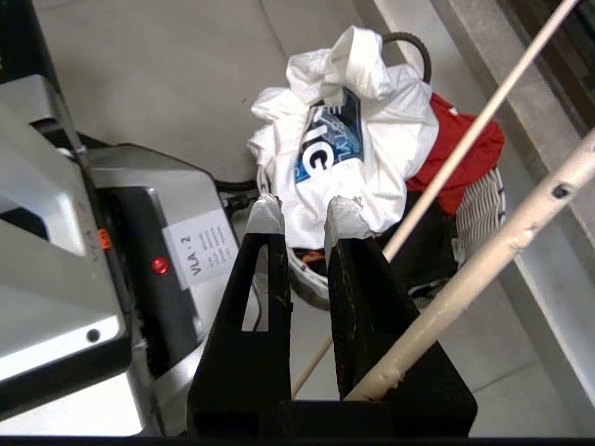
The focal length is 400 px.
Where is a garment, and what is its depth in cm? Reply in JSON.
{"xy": [341, 144], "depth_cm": 53.8}
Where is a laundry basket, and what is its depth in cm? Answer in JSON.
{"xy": [480, 217], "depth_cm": 62.8}
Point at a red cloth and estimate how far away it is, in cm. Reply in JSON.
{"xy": [480, 161], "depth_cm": 57.6}
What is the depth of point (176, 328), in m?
0.592
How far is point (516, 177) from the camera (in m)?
0.776
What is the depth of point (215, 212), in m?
0.635
